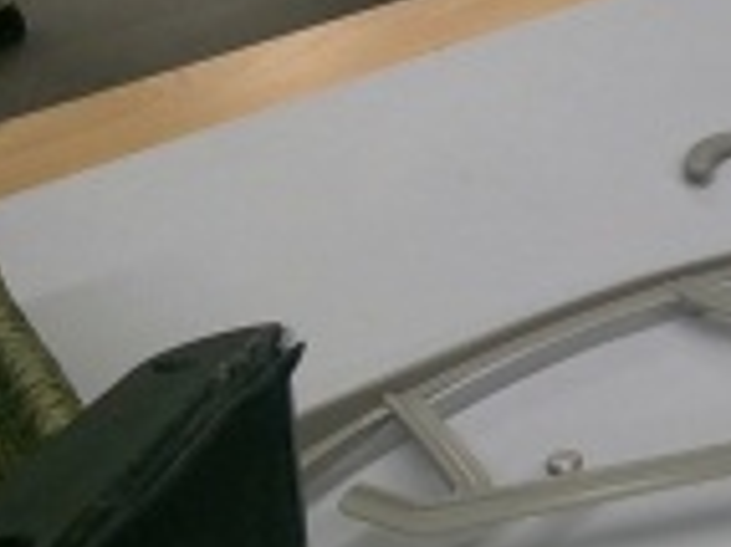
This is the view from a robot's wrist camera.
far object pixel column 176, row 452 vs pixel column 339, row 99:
pixel column 339, row 99
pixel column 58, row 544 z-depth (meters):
0.070
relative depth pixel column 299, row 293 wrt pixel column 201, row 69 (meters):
-0.170
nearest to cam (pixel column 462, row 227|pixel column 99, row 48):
pixel column 462, row 227
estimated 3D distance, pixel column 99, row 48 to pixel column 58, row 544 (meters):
1.863
